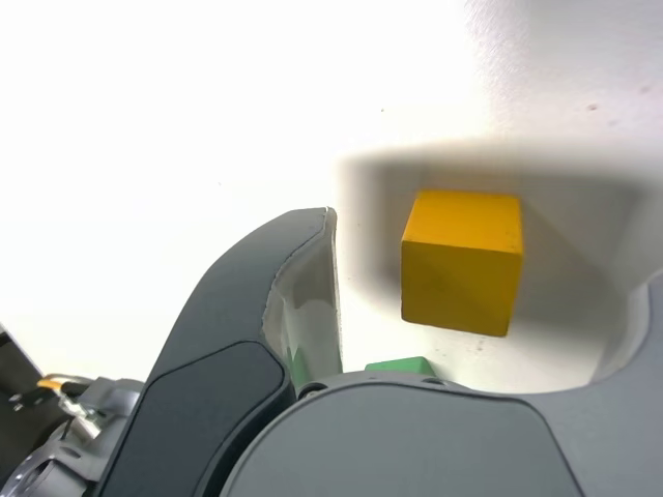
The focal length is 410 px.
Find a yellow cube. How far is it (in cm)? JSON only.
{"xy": [461, 247], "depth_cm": 13.7}
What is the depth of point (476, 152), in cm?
15.6
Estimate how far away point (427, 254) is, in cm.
14.3
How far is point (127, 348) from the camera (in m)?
0.350
